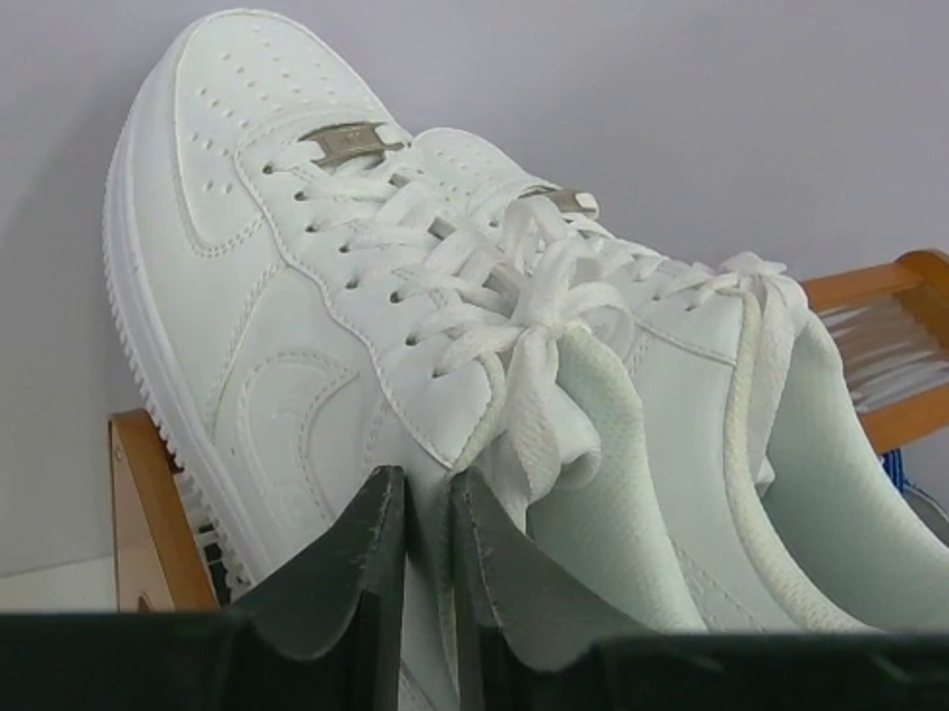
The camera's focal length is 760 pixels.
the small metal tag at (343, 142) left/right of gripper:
Left
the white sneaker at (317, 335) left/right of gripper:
Left
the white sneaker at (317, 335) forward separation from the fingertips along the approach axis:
4.3 cm
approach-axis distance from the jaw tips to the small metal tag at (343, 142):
10.9 cm
